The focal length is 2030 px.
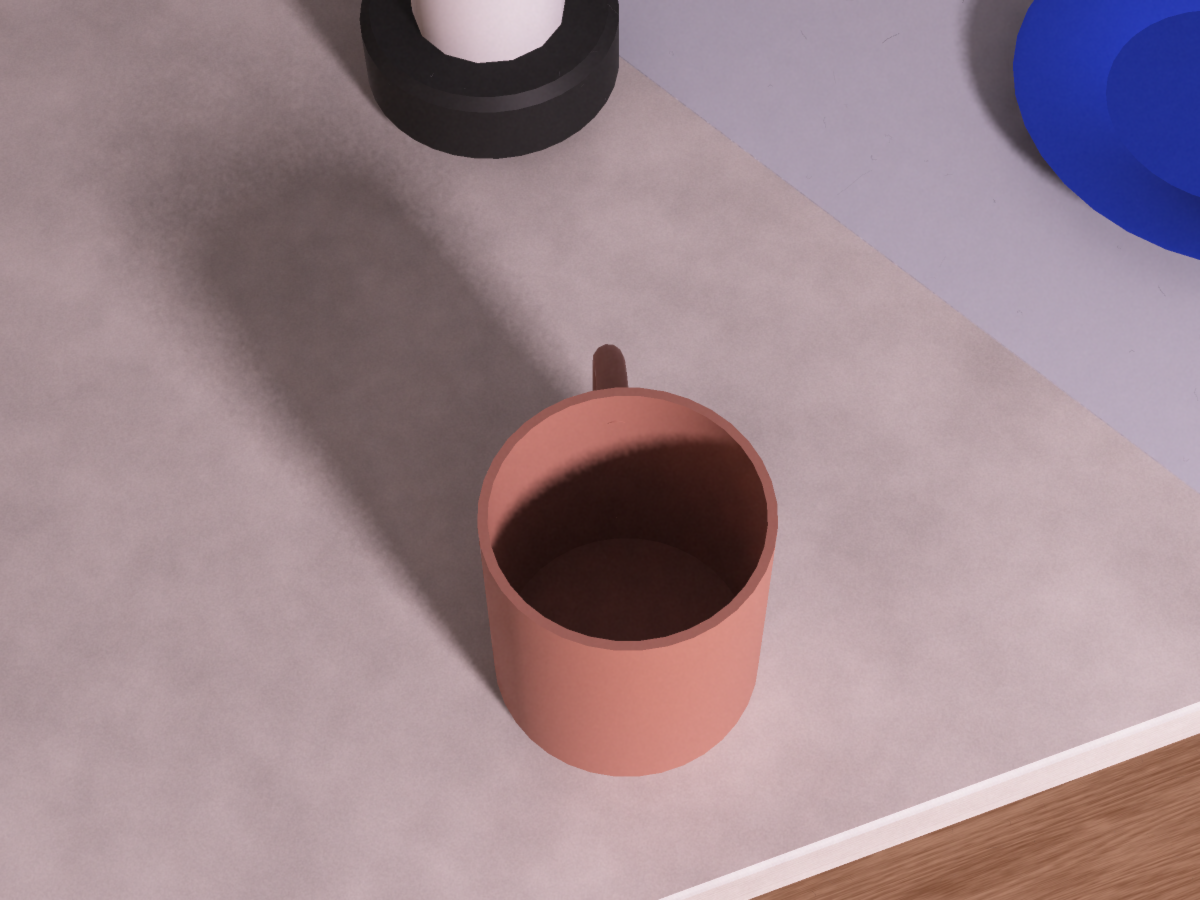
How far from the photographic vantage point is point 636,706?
0.603 meters

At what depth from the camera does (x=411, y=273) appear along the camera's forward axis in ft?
2.470

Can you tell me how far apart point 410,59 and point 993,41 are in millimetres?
233

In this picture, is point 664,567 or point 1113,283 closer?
point 664,567

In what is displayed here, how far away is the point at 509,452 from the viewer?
0.603m

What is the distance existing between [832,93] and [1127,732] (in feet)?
0.919

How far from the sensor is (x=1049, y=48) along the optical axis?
789mm

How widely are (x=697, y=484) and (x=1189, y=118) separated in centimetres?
27.6

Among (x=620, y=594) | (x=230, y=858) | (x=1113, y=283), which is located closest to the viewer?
(x=230, y=858)

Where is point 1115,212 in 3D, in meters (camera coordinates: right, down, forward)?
(0.189, -0.087, 0.745)

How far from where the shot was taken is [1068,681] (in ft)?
2.186

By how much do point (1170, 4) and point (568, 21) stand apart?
0.243m

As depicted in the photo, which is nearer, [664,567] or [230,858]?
[230,858]

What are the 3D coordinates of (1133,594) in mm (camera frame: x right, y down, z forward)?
(179, 49, 683)

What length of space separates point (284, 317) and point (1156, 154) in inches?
13.19

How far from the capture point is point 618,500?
66.8 centimetres

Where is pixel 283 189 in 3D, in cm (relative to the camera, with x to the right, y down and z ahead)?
(-12.1, -9.9, 77.3)

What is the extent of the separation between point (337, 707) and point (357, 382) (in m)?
0.126

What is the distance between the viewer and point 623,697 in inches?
23.51

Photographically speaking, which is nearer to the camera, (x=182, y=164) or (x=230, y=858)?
(x=230, y=858)

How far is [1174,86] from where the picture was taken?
79.0cm

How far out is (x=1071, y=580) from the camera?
2.249 feet

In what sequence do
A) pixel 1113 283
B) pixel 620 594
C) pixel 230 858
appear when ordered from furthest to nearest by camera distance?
1. pixel 1113 283
2. pixel 620 594
3. pixel 230 858
